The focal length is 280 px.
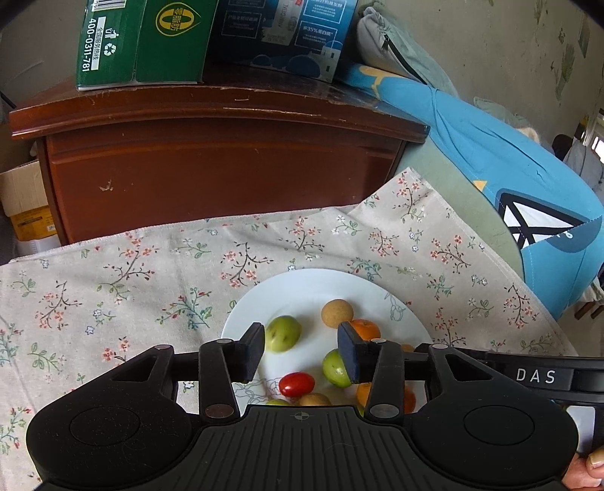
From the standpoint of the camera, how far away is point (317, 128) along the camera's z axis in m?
0.287

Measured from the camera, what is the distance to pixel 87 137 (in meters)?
0.177

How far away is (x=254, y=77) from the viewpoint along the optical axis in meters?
0.289

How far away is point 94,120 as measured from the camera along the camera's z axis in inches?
6.40

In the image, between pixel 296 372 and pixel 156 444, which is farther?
pixel 296 372

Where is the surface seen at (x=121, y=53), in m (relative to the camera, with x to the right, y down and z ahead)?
(-0.142, -0.163, 0.140)

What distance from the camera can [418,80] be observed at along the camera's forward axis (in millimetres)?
375

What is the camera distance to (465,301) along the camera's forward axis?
32.4cm

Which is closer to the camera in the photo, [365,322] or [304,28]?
[365,322]

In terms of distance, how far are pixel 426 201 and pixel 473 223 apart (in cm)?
7.8

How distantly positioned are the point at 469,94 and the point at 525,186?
866 mm

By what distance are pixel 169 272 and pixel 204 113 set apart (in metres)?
0.154

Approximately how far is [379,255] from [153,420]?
0.346 metres

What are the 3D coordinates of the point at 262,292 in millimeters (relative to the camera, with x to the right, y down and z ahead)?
(-38, 29, 258)

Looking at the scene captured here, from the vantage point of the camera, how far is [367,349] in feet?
0.349

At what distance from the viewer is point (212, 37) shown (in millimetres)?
360

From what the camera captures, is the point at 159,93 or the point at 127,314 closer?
the point at 159,93
